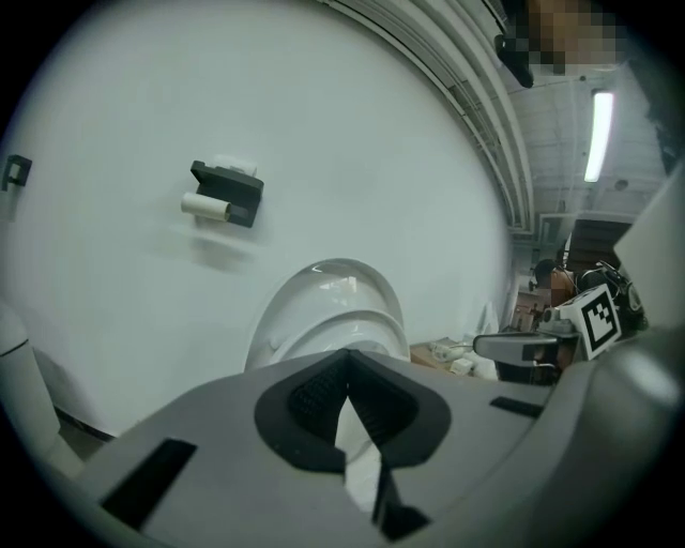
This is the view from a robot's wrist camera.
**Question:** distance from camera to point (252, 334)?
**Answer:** About 19.1 centimeters from the camera.

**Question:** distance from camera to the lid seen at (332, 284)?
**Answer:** About 31.1 centimeters from the camera.

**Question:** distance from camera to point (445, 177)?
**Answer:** About 81.5 centimeters from the camera.

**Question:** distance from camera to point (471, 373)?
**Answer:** About 54.1 centimeters from the camera.

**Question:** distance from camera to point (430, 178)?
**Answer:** About 73.1 centimeters from the camera.

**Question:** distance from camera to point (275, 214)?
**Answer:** About 40.8 centimeters from the camera.

